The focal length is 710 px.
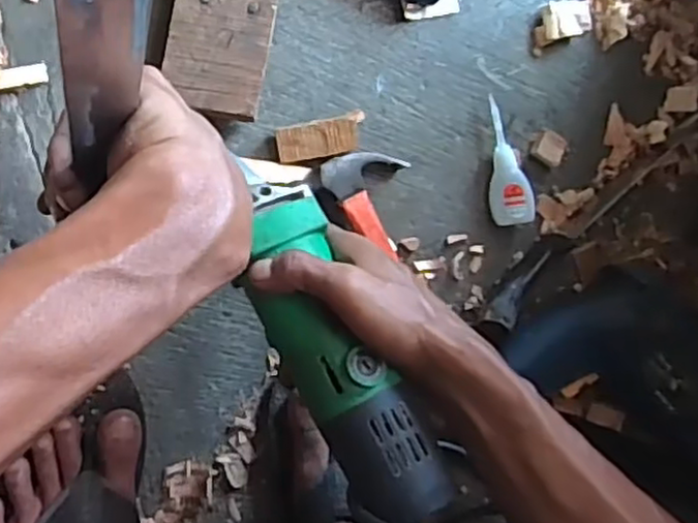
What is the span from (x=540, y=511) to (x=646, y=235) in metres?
0.336

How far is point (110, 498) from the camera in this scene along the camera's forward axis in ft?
1.682

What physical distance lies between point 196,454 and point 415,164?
290 millimetres

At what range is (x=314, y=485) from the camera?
0.561 metres

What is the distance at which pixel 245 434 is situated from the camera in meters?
0.585

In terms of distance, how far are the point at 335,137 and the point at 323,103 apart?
36mm

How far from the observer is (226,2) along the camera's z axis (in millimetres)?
518

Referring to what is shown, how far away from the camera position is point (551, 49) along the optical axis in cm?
62.8

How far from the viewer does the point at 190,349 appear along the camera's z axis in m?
0.571

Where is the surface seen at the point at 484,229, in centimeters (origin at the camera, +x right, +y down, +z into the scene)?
(10.9, -3.1, 62.5)

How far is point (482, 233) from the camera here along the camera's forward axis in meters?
0.625

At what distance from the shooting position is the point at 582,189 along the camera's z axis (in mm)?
645

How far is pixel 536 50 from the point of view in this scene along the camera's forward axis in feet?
2.062

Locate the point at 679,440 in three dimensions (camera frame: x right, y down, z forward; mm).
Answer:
(266, 140, 670)

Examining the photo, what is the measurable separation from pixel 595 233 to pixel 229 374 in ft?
1.088

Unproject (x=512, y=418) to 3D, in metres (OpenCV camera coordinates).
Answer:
(0.083, 0.079, 0.415)
